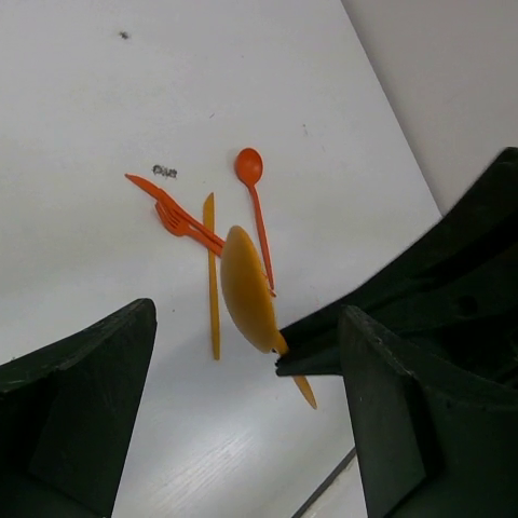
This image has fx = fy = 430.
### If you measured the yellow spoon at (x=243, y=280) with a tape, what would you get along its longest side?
0.043 metres

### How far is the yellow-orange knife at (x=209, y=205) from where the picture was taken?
0.481 metres

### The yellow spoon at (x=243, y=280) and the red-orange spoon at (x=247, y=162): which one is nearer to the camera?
the yellow spoon

